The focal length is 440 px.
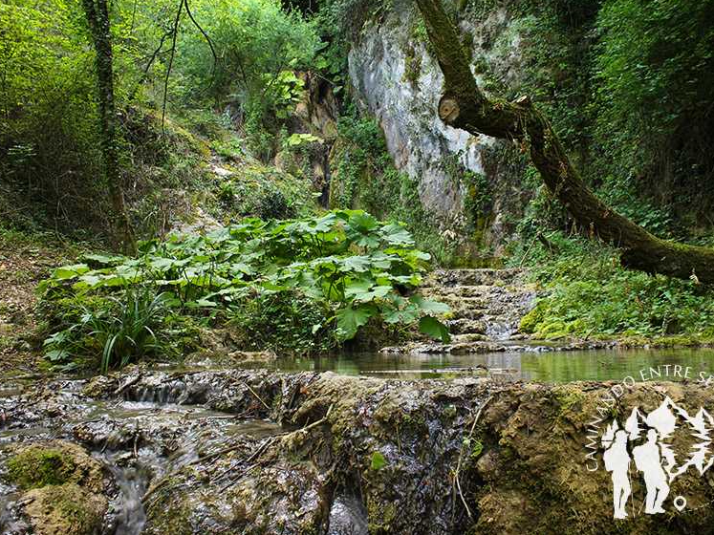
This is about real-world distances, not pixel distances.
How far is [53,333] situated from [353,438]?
12.2ft

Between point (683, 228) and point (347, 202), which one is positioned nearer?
point (683, 228)

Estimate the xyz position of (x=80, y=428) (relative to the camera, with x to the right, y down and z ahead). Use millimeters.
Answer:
(-1428, 835, 2329)

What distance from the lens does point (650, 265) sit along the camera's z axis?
3215 millimetres

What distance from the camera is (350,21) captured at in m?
17.7

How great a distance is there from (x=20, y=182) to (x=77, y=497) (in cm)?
861

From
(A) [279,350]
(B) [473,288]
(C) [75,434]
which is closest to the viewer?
(C) [75,434]

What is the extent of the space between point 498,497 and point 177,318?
362cm

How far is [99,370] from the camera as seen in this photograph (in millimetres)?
3626

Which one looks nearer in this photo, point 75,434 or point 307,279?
point 75,434

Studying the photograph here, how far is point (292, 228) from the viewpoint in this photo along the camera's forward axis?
4.64 meters

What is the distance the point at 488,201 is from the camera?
12.5 m

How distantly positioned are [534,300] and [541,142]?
4500mm

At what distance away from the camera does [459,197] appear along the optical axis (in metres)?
13.7

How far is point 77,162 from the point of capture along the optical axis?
8395 mm

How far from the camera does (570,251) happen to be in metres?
8.74

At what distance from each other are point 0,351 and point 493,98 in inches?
187

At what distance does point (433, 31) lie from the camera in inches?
121

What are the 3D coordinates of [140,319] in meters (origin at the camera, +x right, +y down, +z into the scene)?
(-1.85, 0.45, 3.83)

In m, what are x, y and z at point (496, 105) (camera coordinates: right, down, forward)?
(0.96, -1.11, 2.95)

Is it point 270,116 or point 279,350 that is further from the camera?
point 270,116

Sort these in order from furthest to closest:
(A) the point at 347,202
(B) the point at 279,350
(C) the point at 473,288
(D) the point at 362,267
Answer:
1. (A) the point at 347,202
2. (C) the point at 473,288
3. (B) the point at 279,350
4. (D) the point at 362,267

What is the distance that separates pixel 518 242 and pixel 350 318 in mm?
9493
